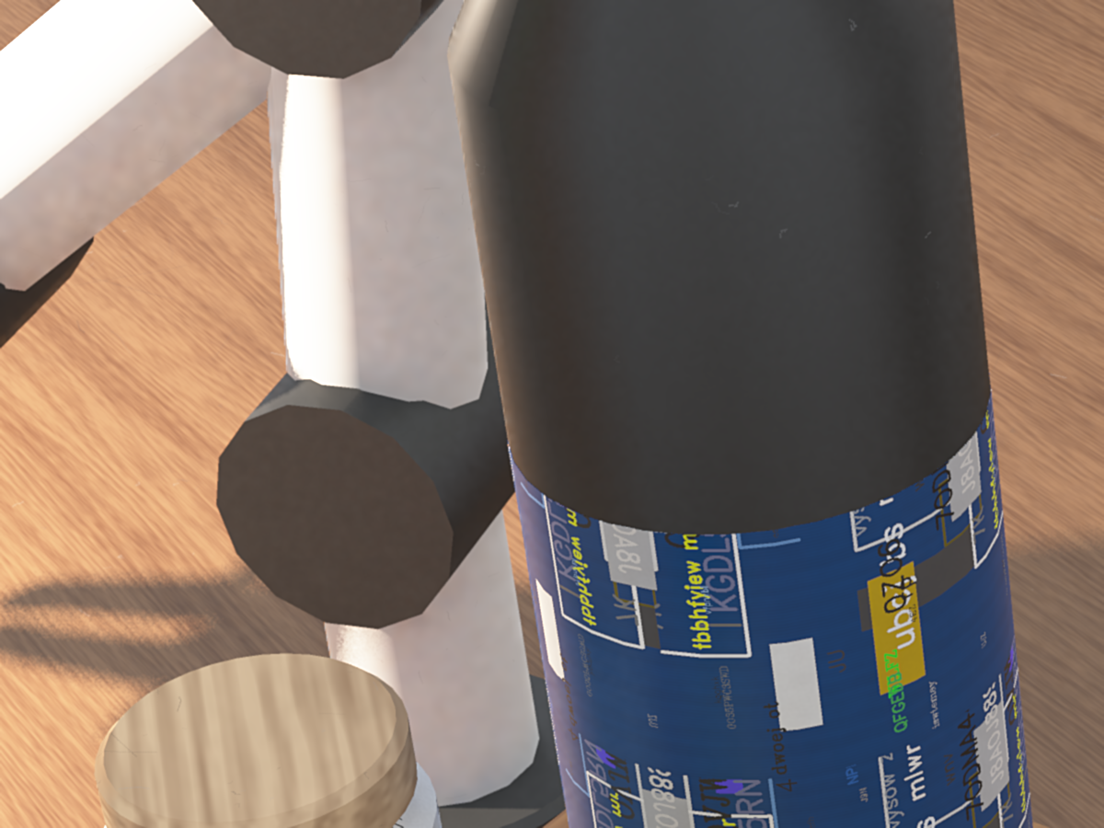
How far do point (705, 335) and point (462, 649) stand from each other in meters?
1.015

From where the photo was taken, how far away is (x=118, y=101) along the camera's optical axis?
5.431 feet

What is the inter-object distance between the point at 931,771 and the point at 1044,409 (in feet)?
4.188

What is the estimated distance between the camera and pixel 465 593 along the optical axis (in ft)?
5.725

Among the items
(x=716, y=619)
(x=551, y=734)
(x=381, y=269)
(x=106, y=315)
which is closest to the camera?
(x=716, y=619)

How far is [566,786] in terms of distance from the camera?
83.2 cm

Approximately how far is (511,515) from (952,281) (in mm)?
1283

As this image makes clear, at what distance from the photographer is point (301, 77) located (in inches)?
63.99

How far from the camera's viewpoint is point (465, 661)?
5.768 ft

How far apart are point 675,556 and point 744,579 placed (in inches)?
0.50

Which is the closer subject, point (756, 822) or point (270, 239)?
point (756, 822)

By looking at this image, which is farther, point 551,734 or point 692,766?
point 551,734

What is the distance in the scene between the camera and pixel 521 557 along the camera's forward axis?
2.012m

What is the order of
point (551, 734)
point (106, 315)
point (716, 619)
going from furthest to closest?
1. point (106, 315)
2. point (551, 734)
3. point (716, 619)

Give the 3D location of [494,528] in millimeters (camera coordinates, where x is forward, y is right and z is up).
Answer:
(1750, -23, -45)

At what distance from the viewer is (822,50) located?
2.399ft

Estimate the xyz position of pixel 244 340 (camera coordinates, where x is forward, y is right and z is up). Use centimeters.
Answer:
(222.9, -15.5, 3.7)

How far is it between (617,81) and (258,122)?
5.675 feet

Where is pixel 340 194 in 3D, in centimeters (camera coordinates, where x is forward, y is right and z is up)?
(164.5, -7.8, 8.1)

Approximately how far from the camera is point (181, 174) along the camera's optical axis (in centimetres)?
240.5

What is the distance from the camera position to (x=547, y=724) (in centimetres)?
182.8

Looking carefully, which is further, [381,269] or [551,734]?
[551,734]

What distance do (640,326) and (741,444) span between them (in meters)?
0.028
